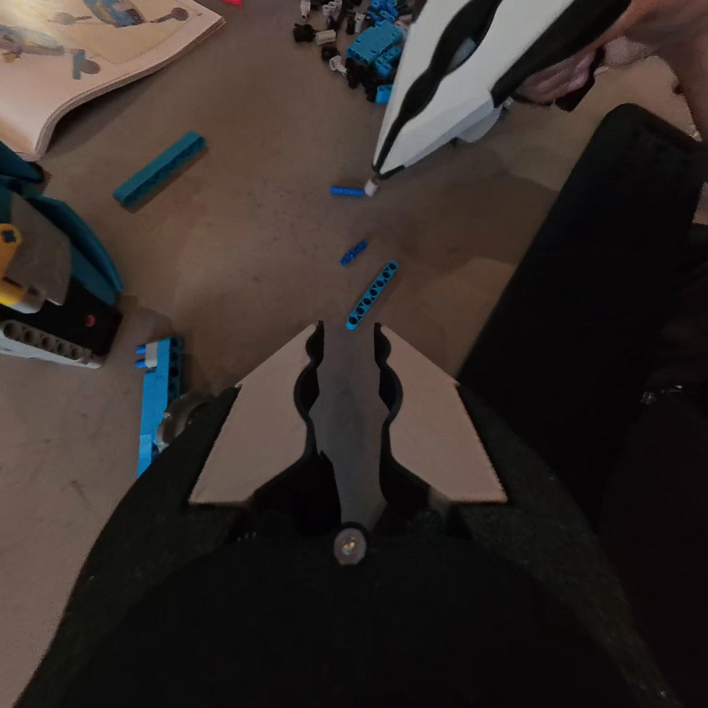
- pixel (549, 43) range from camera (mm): 125
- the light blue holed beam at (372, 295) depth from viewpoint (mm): 195
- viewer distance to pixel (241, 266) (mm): 189
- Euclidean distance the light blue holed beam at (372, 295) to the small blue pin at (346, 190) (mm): 81
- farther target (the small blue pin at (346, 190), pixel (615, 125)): pixel (615, 125)
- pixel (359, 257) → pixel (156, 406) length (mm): 149
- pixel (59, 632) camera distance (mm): 46
